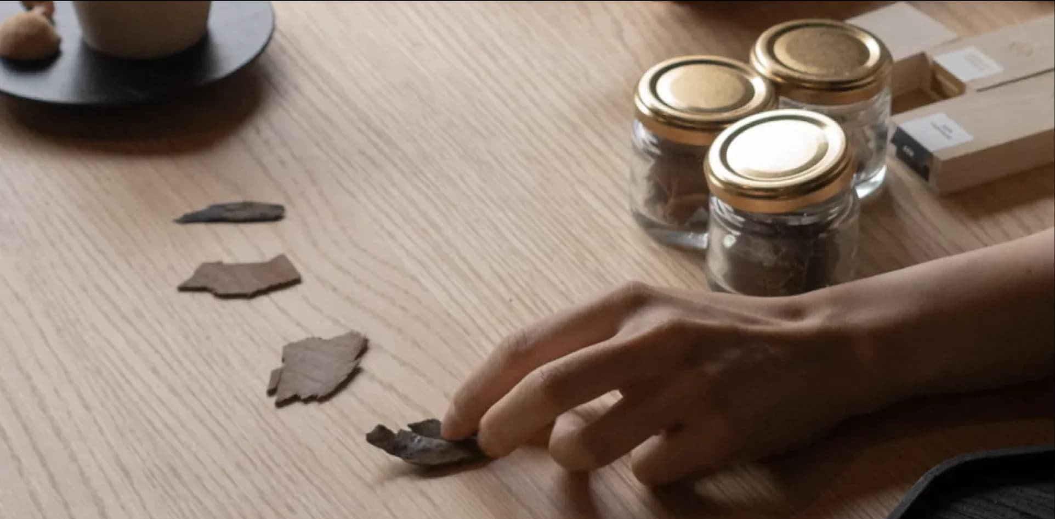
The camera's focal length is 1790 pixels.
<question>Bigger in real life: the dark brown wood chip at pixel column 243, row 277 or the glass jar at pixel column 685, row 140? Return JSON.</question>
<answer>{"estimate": "glass jar"}</answer>
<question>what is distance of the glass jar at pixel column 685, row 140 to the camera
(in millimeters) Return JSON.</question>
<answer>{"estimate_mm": 678}</answer>
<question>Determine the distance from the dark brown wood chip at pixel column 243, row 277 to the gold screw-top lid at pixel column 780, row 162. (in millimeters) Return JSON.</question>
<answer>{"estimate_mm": 207}</answer>
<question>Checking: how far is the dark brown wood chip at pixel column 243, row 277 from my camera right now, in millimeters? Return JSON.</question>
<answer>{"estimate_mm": 683}</answer>
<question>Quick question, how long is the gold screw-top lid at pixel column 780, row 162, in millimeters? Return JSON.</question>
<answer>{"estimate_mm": 54}</answer>
